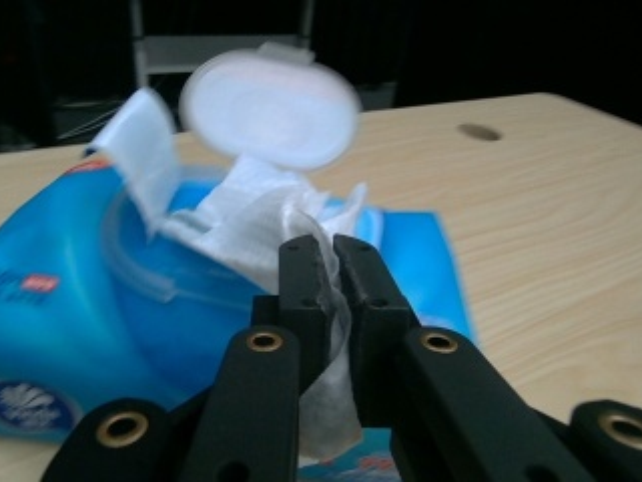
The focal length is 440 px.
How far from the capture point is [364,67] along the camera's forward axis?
265.1 centimetres

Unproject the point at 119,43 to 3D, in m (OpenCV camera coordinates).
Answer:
(-0.926, -0.909, 1.920)

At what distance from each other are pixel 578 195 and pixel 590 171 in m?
0.069

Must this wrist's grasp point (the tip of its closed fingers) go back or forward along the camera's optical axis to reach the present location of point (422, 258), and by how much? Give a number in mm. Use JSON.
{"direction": "forward", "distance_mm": 80}

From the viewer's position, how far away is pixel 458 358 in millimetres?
68

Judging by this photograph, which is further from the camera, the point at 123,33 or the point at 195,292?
the point at 123,33

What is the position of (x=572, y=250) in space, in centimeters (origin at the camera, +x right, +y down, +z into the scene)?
(18.7, 0.7, 34.1)

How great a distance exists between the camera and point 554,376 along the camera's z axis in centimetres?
23.9

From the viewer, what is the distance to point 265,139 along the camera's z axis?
0.696 ft

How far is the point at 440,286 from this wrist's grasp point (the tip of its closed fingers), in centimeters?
8.5

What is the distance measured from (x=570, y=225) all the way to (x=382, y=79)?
8.477ft

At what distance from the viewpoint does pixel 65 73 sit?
187.2 cm

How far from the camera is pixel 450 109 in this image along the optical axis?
560 millimetres

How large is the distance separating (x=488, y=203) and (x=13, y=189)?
37.5 cm

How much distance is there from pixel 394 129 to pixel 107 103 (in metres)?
1.998

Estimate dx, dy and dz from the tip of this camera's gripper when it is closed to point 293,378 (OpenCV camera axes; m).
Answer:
(-0.004, 0.012, -0.052)

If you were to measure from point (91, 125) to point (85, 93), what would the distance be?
219 mm

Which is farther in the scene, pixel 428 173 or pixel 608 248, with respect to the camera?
pixel 428 173

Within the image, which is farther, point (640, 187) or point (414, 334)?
point (640, 187)

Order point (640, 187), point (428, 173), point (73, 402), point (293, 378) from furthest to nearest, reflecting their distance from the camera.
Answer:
point (640, 187)
point (428, 173)
point (73, 402)
point (293, 378)

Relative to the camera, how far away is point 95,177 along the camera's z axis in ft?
0.607

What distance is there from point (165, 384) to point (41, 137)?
159.5 cm

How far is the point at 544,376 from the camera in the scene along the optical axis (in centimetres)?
23.8

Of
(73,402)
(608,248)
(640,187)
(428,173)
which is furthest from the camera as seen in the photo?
(640,187)

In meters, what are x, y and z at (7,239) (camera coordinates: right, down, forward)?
(-0.120, 0.000, 0.156)

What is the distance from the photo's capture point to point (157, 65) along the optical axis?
1816 mm

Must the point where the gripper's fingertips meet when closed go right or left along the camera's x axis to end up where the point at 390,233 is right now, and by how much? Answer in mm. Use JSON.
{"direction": "right", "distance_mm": 31}
